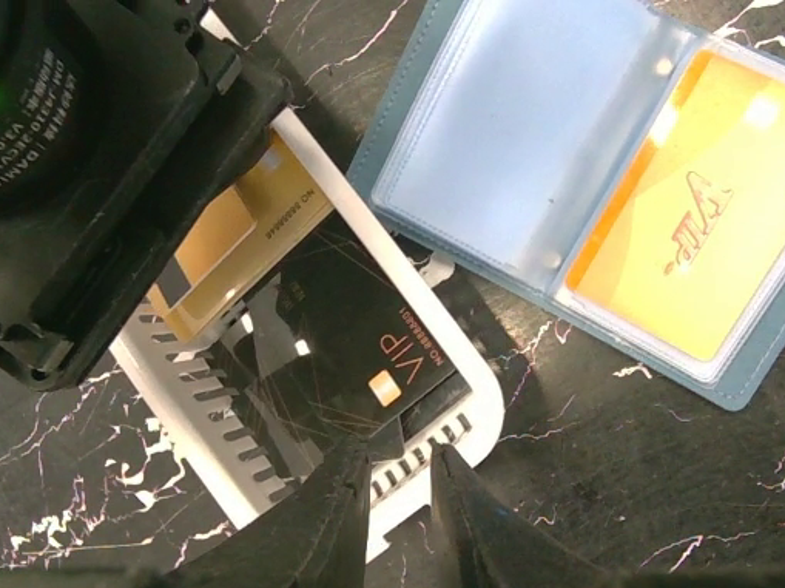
To line the gripper up with the gold card at (748, 139), it needs to move 10.9cm to the right.
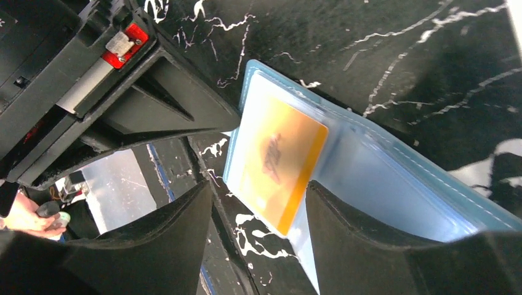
To line the gripper up with the gold card at (285, 145), it needs to move 1.6cm to the right.
